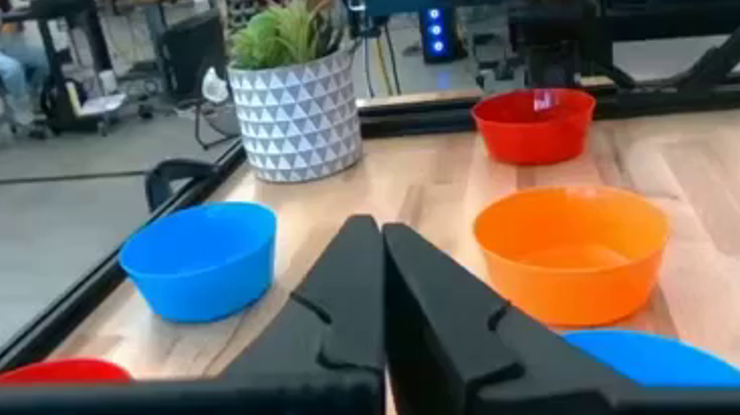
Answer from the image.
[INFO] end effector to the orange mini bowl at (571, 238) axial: 0.259 m.
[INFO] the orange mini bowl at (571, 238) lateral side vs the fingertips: Right.
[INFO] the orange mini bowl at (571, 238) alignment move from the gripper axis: 0.138 m right, 0.140 m down.
